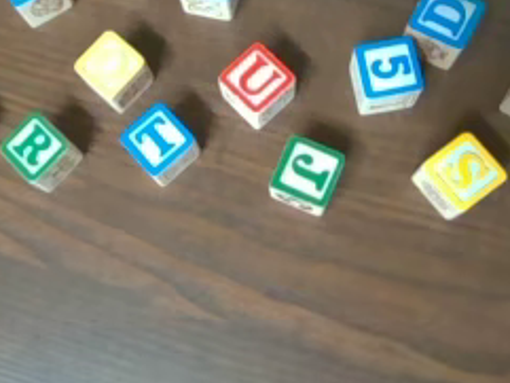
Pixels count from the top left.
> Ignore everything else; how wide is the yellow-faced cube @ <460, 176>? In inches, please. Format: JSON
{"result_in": 1.4}
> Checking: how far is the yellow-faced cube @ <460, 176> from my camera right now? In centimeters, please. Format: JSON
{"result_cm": 33.3}
